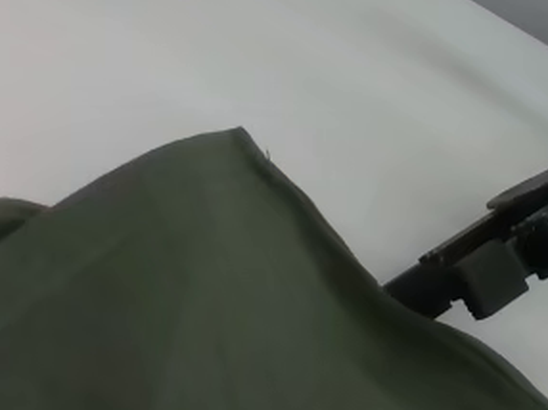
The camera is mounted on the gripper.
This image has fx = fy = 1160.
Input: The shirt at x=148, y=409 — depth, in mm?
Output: 274
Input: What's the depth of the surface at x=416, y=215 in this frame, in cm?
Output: 48
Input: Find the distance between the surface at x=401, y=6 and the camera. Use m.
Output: 0.67
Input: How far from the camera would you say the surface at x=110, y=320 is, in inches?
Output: 11
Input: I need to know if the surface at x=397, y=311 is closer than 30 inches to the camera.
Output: yep
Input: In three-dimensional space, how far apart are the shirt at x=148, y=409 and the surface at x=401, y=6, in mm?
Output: 442
